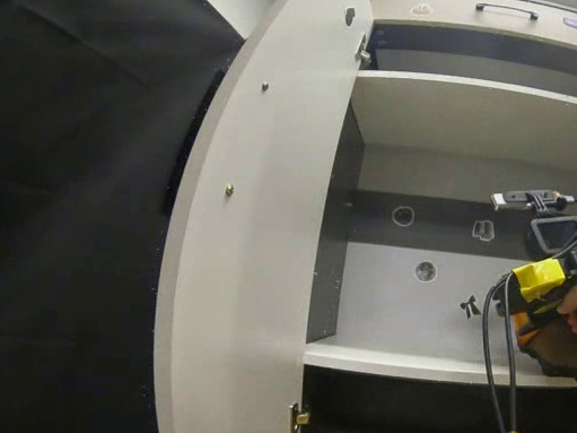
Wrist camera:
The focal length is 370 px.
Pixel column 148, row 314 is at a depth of 37.4 inches.
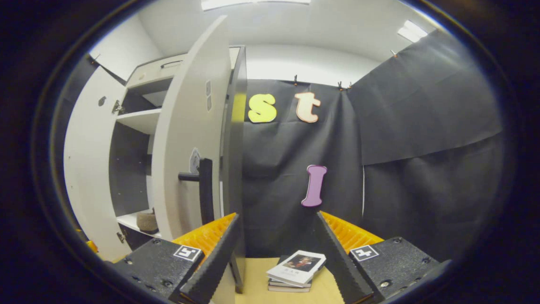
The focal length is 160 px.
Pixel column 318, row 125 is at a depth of 37.4 inches.
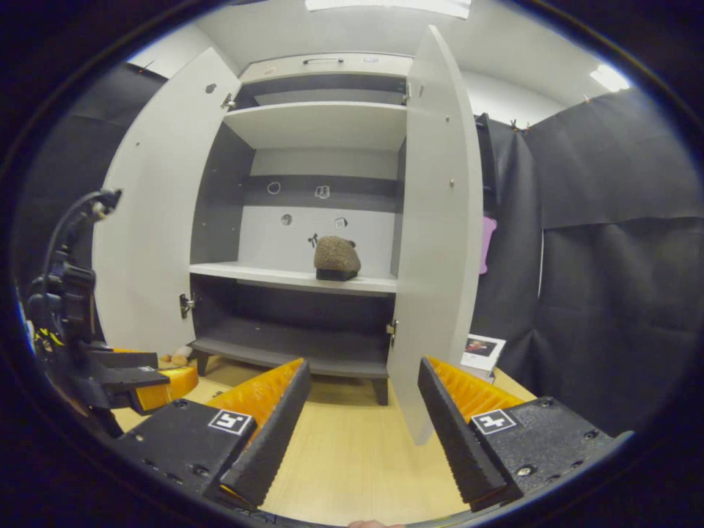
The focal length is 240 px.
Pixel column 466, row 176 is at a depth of 6.6 inches.
